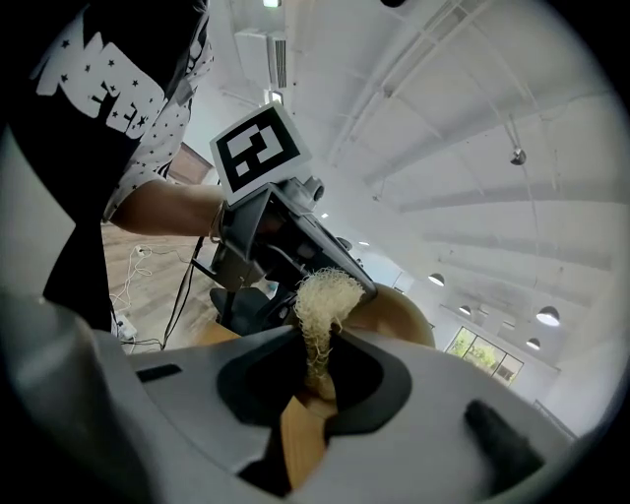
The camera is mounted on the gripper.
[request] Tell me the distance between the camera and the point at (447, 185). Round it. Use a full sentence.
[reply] The point at (447, 185) lies at roughly 8 feet from the camera.
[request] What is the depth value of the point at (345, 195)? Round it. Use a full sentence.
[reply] The camera's distance to the point at (345, 195) comes out to 17 feet.
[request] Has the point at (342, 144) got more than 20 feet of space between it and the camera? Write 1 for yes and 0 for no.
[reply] 0
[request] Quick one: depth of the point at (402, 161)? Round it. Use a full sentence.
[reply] The image puts the point at (402, 161) at a depth of 9 feet.
